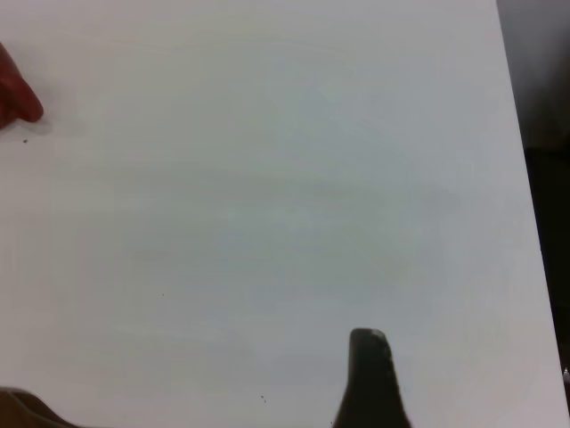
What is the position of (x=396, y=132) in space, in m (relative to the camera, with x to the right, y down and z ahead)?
(0.124, -0.091, 0.576)

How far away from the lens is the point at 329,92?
60.0cm

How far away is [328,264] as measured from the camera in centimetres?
50.3

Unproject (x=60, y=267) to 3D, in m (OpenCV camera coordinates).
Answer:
(-0.200, 0.045, 0.495)

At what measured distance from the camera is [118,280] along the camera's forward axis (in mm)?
490

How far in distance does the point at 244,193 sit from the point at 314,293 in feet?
0.41

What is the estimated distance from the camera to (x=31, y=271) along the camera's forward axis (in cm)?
49.3

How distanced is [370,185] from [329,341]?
16.5 centimetres

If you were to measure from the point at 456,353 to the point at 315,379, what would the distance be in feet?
0.40

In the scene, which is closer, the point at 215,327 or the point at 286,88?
the point at 215,327

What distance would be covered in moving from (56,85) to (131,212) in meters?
0.19

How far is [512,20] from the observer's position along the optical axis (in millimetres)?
958

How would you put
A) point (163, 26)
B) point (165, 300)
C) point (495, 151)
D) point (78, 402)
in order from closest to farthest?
1. point (78, 402)
2. point (165, 300)
3. point (495, 151)
4. point (163, 26)

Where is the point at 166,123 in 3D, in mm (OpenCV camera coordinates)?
(-120, -101, 574)

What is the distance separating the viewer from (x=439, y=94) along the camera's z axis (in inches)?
23.67

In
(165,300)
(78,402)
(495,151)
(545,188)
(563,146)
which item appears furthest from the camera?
(563,146)

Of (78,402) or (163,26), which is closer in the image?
(78,402)

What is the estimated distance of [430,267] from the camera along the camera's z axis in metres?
0.50

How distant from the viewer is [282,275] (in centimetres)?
49.6

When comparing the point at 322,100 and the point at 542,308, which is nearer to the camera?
the point at 542,308

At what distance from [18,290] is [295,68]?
0.37m

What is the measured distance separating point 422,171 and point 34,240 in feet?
1.25

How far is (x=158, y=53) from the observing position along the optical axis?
62.0 centimetres
